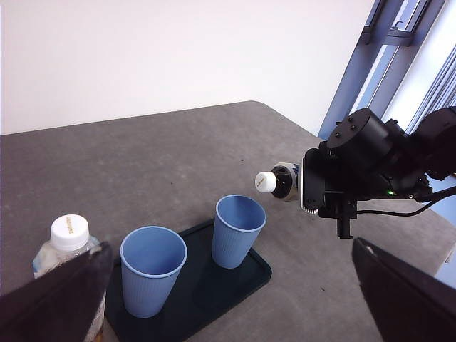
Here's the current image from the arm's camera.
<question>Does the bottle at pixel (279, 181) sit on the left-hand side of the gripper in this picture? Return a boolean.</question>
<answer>false</answer>
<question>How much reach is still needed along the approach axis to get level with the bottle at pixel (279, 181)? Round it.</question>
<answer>around 0.34m</answer>
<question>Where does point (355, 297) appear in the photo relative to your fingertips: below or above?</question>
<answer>below</answer>
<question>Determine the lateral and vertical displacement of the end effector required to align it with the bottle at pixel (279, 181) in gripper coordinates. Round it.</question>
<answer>right: 0.07m and down: 0.11m</answer>
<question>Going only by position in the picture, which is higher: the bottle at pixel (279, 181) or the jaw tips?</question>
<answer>the bottle at pixel (279, 181)</answer>
